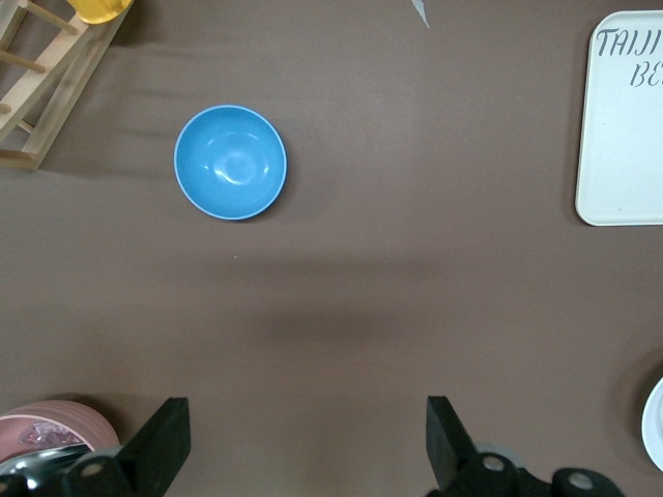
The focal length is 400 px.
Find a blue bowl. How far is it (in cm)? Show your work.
Location: (231, 165)
Edge pixels: (230, 105), (230, 218)
Size in pixels = 218 − 105 = 113 px
Real size ≈ 13.6 cm
Depth = focal length × real size / size in pixels = 400 × 13.6 / 113 = 48.1 cm
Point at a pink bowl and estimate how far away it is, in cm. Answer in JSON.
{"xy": [75, 416], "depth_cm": 53.8}
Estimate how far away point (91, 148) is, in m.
0.526
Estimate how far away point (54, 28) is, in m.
0.499
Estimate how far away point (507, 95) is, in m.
0.516
